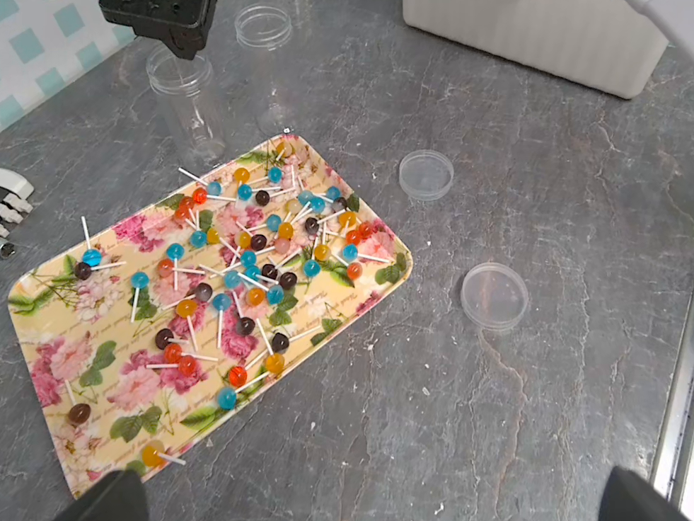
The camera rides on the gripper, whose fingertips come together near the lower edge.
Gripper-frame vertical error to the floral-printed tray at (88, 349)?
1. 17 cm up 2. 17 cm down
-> 2. 17 cm down
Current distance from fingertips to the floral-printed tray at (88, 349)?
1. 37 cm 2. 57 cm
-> 1. 37 cm
